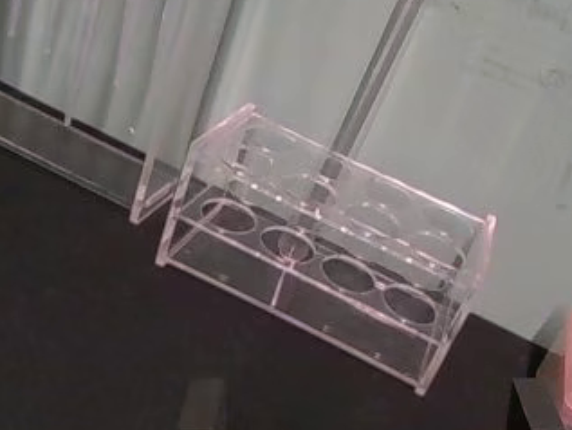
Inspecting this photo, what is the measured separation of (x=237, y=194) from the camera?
0.42 m

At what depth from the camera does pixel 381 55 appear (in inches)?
15.35

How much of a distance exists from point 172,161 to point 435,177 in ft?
0.55

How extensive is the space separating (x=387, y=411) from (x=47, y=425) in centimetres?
15.2

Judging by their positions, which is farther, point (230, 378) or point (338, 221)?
point (338, 221)

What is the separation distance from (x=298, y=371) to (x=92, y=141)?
20.7 cm

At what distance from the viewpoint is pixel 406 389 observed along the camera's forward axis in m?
0.36

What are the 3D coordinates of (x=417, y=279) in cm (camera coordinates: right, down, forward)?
(8.0, 3.8, 42.7)

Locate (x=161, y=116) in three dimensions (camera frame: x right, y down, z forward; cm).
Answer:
(-7.8, -6.3, 45.2)

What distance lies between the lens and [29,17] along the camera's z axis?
454mm

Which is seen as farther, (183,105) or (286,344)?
(183,105)

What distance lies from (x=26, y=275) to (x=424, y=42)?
9.20 inches

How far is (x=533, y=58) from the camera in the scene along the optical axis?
361mm

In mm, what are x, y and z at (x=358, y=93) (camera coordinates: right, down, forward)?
(42, -70, 404)

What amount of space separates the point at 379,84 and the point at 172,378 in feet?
0.64

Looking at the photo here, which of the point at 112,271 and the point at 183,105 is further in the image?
the point at 183,105

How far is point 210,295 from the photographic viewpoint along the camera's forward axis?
0.37m

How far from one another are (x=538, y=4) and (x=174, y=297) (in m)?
0.24

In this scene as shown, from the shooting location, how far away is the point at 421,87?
389 millimetres

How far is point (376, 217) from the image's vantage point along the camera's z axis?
1.390 ft

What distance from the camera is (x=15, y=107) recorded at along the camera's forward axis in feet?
1.49
